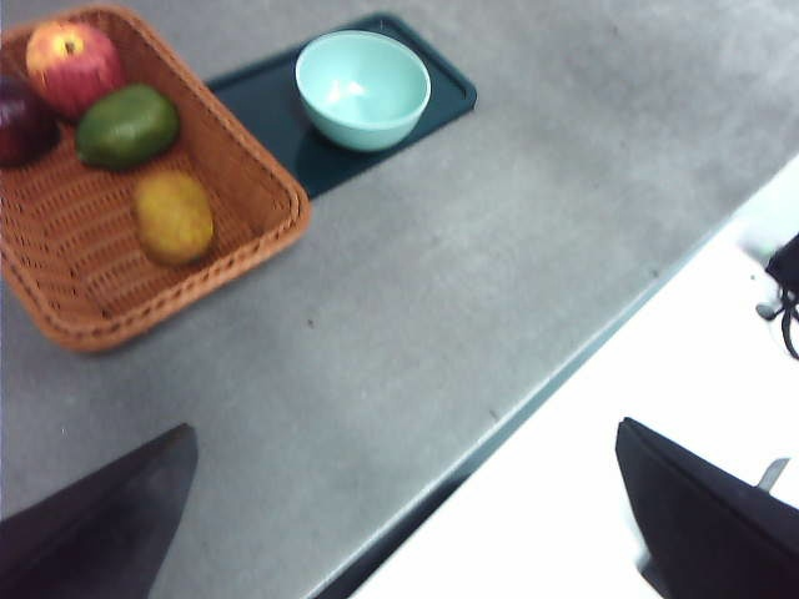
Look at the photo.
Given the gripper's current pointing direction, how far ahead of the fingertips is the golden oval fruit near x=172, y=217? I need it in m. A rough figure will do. Approx. 0.30 m.
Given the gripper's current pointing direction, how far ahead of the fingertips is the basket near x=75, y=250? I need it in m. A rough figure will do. Approx. 0.31 m.
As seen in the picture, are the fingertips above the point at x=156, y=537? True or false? True.
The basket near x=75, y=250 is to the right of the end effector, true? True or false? false
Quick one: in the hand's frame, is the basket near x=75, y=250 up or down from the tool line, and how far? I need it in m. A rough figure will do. 0.05 m down.
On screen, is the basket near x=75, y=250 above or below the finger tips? Above.
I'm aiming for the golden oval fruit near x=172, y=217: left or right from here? Left!
